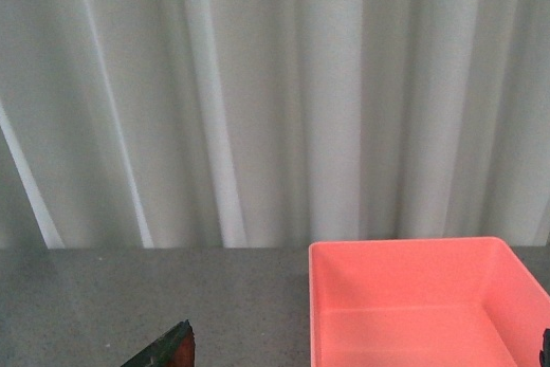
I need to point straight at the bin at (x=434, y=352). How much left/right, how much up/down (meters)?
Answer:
Right: 0.117 metres; down: 0.291 metres.
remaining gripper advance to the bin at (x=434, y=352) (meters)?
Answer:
0.289 metres.
